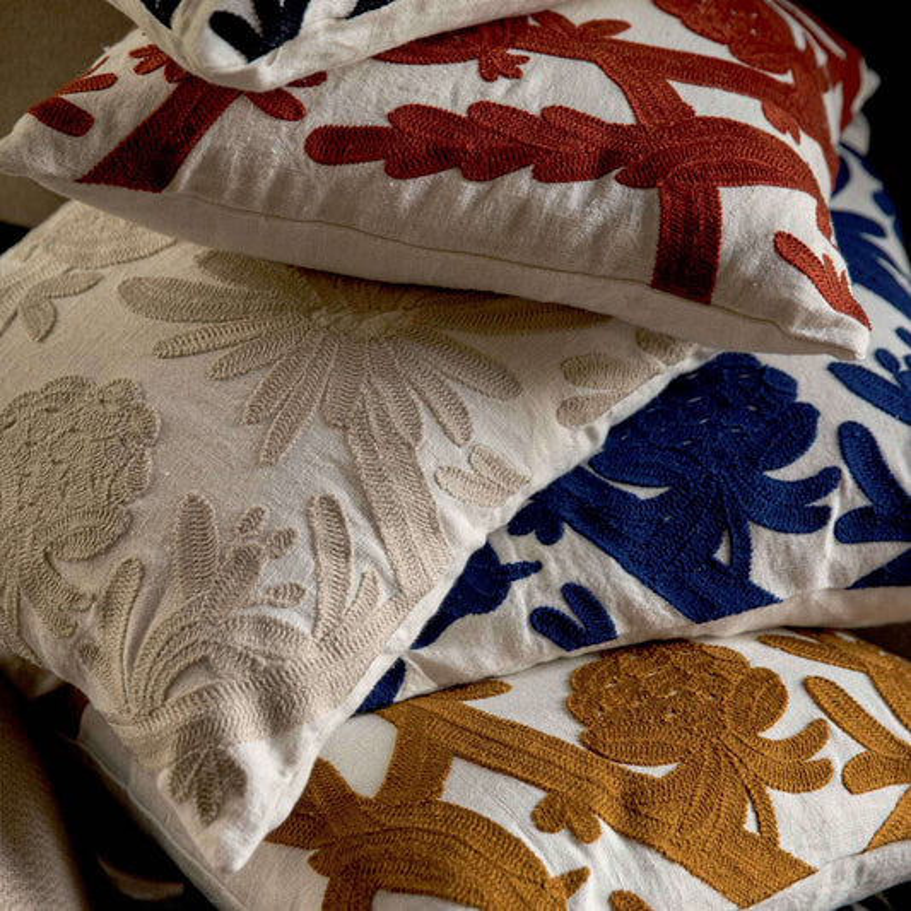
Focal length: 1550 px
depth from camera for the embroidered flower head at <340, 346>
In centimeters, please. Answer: From the lens, the embroidered flower head at <340, 346> is about 68.7 cm away.
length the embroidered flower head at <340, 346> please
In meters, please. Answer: Based on the photo, the length of the embroidered flower head at <340, 346> is estimated at 0.210 m.
